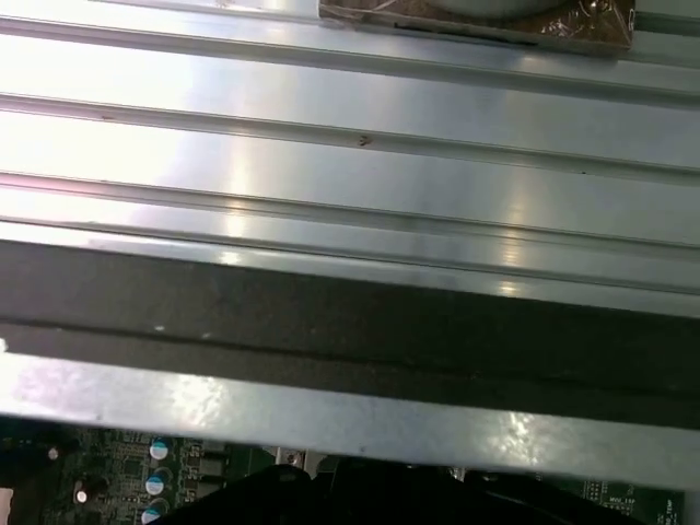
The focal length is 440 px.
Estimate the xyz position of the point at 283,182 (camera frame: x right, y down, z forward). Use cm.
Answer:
(-3.3, -4.5, 22.7)

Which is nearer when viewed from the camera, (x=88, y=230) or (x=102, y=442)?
(x=102, y=442)

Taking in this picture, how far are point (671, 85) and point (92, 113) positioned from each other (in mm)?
300

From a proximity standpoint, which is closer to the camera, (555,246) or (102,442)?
(102,442)

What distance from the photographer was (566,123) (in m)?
0.223

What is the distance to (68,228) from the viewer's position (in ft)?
0.745

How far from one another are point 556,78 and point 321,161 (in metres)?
0.128

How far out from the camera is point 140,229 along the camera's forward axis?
0.229 meters

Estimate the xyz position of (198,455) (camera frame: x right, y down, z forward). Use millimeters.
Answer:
(-66, 83, 191)

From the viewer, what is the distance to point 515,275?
232 millimetres

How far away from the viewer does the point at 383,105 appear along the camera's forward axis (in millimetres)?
223

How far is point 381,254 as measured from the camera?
23.2cm

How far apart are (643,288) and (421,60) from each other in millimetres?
170

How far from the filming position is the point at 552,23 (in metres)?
0.211

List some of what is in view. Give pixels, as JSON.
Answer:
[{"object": "case wall", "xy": [329, 329]}]

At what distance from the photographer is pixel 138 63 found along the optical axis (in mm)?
222

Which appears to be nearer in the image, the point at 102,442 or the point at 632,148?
the point at 102,442

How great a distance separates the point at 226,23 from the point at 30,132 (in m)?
0.117
